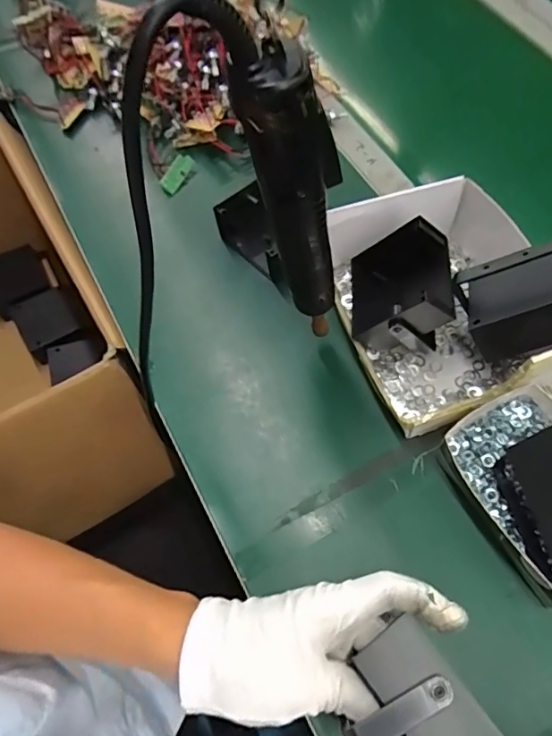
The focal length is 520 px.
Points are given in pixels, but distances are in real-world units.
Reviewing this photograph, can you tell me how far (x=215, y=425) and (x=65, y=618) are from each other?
0.582ft

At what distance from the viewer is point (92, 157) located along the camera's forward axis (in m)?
0.614

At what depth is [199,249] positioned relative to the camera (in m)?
0.542

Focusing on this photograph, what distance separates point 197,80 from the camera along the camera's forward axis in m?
0.592

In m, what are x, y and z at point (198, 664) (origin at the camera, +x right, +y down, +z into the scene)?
(-0.039, 0.162, 0.284)

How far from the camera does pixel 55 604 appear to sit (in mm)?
318

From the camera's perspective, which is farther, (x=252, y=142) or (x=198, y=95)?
(x=198, y=95)

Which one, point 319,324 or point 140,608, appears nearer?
point 140,608

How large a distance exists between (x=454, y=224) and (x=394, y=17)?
892mm

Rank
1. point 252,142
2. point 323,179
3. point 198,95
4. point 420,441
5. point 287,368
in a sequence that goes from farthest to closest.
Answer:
point 198,95, point 287,368, point 420,441, point 323,179, point 252,142

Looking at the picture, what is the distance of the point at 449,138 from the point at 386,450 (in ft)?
2.684

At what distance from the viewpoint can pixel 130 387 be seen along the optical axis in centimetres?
52.0

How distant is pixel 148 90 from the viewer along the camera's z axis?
1.990 ft

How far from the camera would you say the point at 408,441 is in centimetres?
41.8

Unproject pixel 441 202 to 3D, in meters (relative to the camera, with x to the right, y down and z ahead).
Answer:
(0.158, -0.153, 0.467)

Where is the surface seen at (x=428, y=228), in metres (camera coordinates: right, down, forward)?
(0.131, -0.115, 0.419)

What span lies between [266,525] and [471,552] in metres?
0.160

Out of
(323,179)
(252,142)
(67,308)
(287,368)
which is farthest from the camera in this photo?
(67,308)

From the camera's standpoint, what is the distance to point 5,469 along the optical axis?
0.514 m

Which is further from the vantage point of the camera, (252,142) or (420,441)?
(420,441)

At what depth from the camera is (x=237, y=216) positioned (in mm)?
516

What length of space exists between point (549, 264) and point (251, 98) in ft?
0.805

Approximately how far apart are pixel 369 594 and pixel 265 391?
8.57 inches
